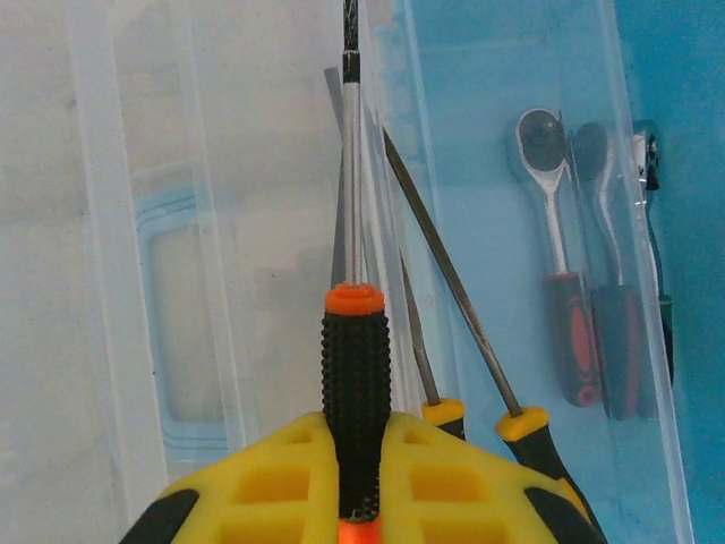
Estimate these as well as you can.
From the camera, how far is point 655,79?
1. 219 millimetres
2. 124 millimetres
1
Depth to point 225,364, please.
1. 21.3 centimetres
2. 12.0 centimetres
1
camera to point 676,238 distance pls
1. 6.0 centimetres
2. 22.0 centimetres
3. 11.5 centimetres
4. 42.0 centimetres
2
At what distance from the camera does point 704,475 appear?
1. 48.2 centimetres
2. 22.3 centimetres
2
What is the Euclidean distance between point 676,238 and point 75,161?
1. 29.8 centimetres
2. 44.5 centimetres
1
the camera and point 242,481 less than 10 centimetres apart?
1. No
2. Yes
2
